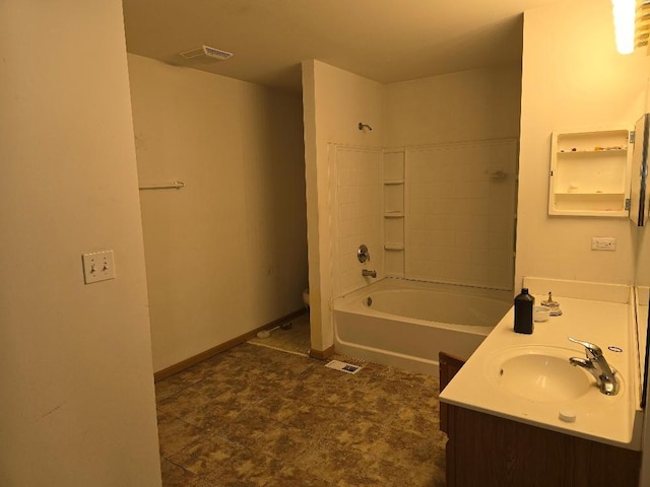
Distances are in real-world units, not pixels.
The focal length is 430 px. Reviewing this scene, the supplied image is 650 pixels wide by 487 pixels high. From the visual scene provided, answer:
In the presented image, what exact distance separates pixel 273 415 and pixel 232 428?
0.27m

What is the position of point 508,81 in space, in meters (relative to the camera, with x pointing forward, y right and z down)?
(3.64, 1.54, -1.36)

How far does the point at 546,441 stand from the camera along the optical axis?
1.30 metres

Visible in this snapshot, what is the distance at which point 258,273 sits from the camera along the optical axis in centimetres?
423

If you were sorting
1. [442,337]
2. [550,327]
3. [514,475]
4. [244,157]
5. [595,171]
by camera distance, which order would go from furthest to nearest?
[244,157], [442,337], [595,171], [550,327], [514,475]

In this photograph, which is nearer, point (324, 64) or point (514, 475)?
point (514, 475)

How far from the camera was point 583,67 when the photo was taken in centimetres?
238

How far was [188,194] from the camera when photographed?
11.5ft

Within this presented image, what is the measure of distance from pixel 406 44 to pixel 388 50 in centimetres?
16

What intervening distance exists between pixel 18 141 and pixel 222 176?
2.40m

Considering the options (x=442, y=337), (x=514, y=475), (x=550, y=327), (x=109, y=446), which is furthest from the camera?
(x=442, y=337)

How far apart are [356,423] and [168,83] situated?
109 inches

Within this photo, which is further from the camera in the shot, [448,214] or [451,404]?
[448,214]

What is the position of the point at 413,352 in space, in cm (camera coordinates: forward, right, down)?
(335, 69, 84)

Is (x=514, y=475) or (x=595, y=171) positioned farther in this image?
(x=595, y=171)

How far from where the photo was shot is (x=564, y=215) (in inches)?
98.5

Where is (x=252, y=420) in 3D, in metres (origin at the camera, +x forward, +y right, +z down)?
(2.73, -0.46, 1.11)

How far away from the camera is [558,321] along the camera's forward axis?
2.12 meters

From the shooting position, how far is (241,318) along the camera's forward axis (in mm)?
4062

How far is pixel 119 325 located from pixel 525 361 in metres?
1.64

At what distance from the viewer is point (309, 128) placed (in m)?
3.42

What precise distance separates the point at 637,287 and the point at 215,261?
9.76 feet

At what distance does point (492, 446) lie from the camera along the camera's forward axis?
1.39 meters
